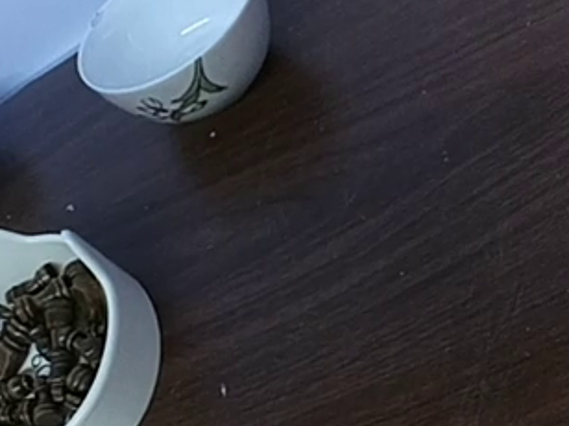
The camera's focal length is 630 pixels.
Prompt: How far off is the surface at column 292, row 34 from whoever took this picture?
Response: The surface at column 292, row 34 lies at roughly 380 mm from the camera.

Prompt: How far does the surface at column 464, row 375 lie from the point of view of this shot?
Response: Seen from the camera, the surface at column 464, row 375 lies at a depth of 236 mm.

Prompt: Along the viewing direction, how far away is the surface at column 466, row 130?
Response: The depth of the surface at column 466, row 130 is 292 mm.

Prompt: Camera-to-surface at column 204, row 63 range?
Response: Seen from the camera, the surface at column 204, row 63 lies at a depth of 303 mm.

Prompt: Check: the surface at column 296, row 141 nearer than 810 mm to camera? Yes or no?
Response: yes

Prompt: Is the surface at column 416, row 331 further away from the camera than the surface at column 122, row 26? Yes or no?
Response: no

Prompt: how far the surface at column 122, row 26 from the surface at column 296, row 141
Response: From the surface at column 122, row 26 to the surface at column 296, row 141 it is 135 mm.

